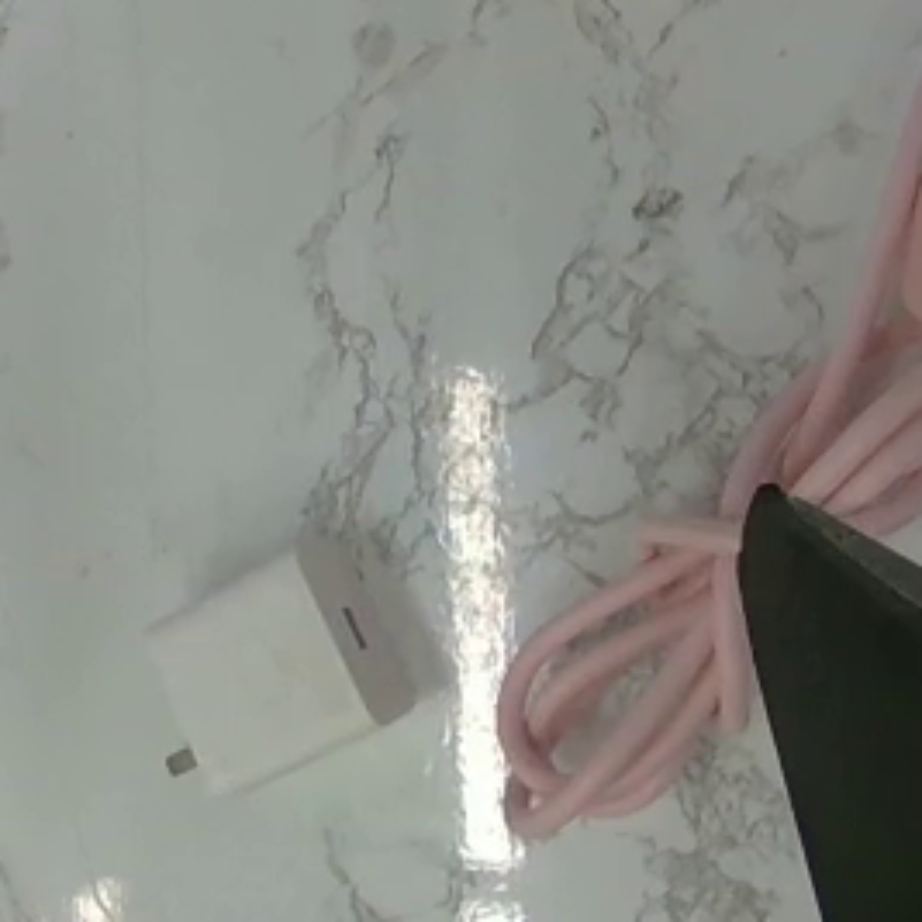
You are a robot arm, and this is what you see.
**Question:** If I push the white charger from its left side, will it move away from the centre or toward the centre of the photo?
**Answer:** toward the centre

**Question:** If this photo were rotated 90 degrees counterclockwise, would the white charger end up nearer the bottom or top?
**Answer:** bottom

